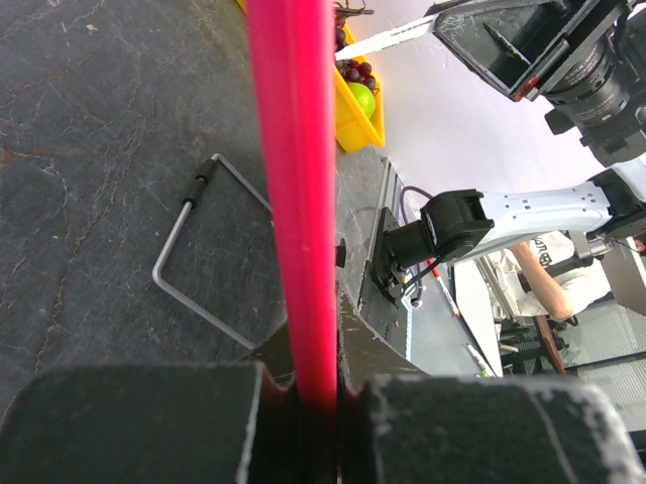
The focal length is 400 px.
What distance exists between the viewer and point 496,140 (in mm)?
809

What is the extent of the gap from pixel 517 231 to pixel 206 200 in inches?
17.21

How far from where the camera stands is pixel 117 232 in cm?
23.0

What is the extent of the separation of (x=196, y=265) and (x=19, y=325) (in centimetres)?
11.1

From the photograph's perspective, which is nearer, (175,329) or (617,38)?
(175,329)

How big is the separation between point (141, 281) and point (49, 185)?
0.070m

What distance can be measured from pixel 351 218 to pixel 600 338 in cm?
452.6

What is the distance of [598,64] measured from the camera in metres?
0.306

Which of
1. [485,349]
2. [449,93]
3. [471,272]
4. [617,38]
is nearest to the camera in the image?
[617,38]

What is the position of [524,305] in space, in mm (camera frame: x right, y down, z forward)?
(773, 246, 1559)

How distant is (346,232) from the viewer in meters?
0.522

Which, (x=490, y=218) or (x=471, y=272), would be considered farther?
(x=471, y=272)

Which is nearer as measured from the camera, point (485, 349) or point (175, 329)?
point (175, 329)

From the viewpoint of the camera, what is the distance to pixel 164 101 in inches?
12.08

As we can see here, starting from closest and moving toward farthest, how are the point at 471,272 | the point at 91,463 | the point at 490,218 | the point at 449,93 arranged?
the point at 91,463
the point at 490,218
the point at 449,93
the point at 471,272

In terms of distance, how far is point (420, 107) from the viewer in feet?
2.611

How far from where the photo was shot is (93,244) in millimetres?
214

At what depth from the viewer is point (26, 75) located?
0.218 meters

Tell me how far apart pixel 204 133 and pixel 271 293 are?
14.8 centimetres

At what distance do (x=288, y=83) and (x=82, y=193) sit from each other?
22.5cm

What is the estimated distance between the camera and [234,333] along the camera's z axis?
0.275 m

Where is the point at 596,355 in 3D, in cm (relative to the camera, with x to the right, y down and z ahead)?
(269.6, 113.9, 395.9)

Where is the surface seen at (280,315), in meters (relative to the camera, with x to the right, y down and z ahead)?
(-0.041, 0.060, 0.331)
